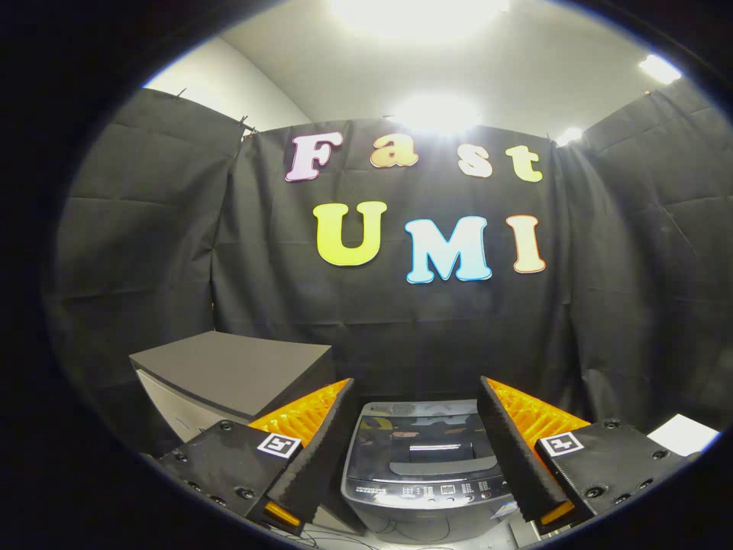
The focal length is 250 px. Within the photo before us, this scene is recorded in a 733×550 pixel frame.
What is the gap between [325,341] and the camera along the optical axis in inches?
40.34

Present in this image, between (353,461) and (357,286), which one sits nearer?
(353,461)

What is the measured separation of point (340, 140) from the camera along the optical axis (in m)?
1.113

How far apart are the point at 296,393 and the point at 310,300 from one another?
0.718m

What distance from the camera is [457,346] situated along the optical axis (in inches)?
37.00

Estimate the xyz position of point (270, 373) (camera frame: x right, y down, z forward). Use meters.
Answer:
(-0.168, 0.181, 0.365)

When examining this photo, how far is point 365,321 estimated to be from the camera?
1.016m

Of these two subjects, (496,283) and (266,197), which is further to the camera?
(266,197)

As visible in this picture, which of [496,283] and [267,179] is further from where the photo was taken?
[267,179]

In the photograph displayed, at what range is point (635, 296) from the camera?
50.0 cm

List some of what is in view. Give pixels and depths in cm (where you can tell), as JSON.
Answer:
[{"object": "grey-topped cabinet", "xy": [232, 374], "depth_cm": 34.1}, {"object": "washing machine", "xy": [427, 477]}, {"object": "white sheet", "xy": [684, 434]}]

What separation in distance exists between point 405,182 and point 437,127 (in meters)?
0.474

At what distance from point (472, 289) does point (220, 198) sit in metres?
1.245

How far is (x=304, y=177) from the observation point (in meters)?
1.089

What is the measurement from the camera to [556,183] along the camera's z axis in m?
0.954

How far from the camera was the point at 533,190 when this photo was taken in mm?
972

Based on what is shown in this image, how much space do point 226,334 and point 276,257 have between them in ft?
1.793

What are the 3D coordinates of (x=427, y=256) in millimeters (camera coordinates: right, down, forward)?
(248, -89, 994)
